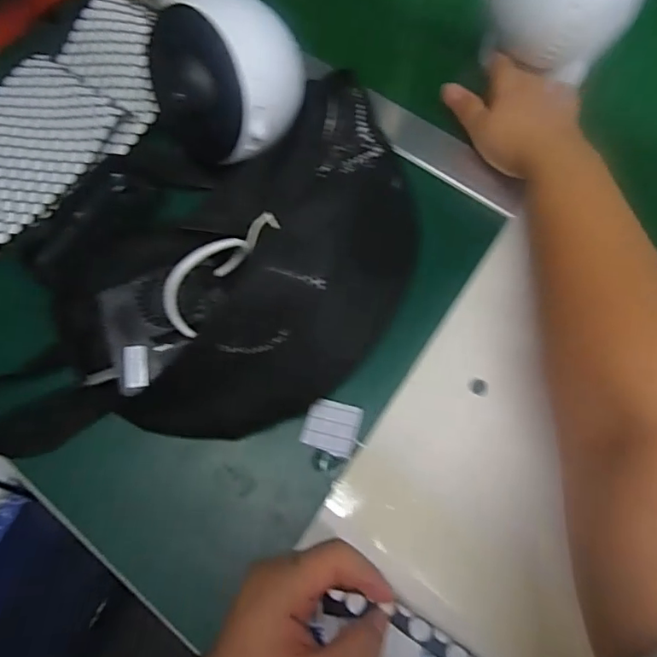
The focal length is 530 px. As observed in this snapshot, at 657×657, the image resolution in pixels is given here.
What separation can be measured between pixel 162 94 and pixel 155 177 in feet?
0.193

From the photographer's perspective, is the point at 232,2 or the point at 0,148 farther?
the point at 0,148

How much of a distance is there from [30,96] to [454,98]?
13.61 inches

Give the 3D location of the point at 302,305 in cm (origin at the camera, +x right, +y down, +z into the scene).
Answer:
(-1.7, -1.6, 33.6)

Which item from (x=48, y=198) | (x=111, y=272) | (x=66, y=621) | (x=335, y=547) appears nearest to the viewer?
(x=335, y=547)

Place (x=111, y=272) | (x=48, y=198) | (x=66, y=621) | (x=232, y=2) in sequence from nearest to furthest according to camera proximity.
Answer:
1. (x=232, y=2)
2. (x=111, y=272)
3. (x=48, y=198)
4. (x=66, y=621)

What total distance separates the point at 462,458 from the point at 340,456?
76 mm

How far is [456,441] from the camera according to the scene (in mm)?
340

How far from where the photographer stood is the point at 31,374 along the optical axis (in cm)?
33.6

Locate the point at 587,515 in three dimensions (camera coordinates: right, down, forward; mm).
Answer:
(118, 85, 250)

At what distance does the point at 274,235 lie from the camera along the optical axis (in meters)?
0.336

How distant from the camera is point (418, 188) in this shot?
0.394 m

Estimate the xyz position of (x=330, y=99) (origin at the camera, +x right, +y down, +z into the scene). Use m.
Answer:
(0.001, -0.155, 0.349)

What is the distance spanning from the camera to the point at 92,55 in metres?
0.436

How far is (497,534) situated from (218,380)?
190 mm

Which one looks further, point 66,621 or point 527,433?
point 66,621

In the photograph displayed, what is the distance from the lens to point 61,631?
653mm

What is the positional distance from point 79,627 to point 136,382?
0.523 meters

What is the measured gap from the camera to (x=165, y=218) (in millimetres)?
366

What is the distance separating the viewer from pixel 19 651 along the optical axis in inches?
24.08

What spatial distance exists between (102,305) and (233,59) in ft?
0.561

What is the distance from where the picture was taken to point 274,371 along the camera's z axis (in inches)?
13.27
